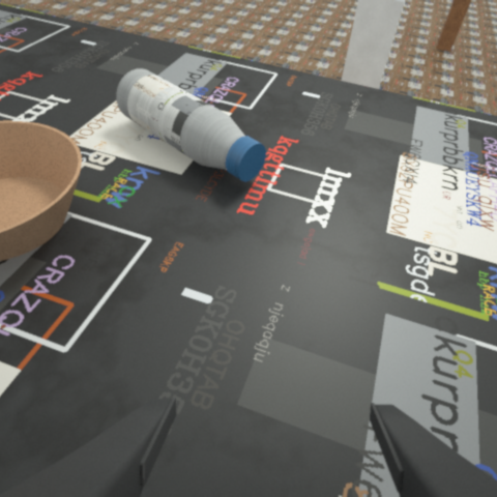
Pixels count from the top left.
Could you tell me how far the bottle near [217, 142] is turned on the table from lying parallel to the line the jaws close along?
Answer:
~39°
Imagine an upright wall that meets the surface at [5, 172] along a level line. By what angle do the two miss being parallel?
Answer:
~30°
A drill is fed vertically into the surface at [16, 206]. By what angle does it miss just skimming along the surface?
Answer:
~90°
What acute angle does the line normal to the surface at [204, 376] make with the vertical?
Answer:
~0°
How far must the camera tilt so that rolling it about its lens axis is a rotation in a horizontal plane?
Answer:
~40°
